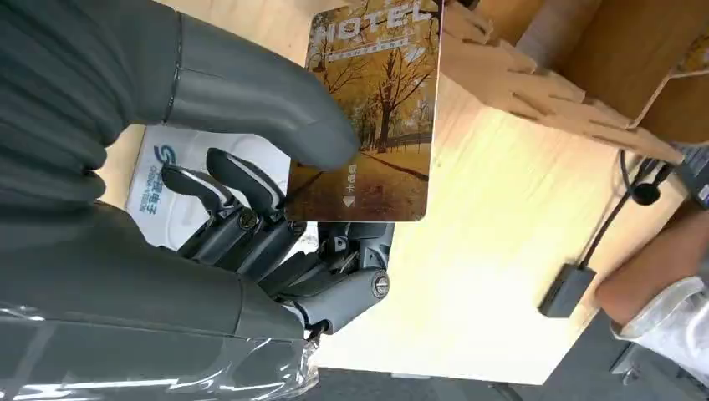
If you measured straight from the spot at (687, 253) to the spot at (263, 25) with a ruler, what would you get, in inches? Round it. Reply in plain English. Taking depth into account, the spot at (687, 253) and the spot at (263, 25) are 22 inches apart.
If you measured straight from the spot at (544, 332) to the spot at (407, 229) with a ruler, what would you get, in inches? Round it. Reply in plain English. Taking depth into account, the spot at (544, 332) and the spot at (407, 229) are 13 inches apart.
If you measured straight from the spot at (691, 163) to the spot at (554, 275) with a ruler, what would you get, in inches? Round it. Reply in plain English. Taking depth into account, the spot at (691, 163) and the spot at (554, 275) are 8 inches apart.
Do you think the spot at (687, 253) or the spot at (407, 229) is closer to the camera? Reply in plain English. Comparing how far the spot at (687, 253) and the spot at (407, 229) are from the camera, the nearer is the spot at (407, 229).
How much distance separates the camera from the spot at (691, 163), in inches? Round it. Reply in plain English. Relative to the camera, the spot at (691, 163) sits at a depth of 16 inches.
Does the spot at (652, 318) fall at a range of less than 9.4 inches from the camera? Nope.
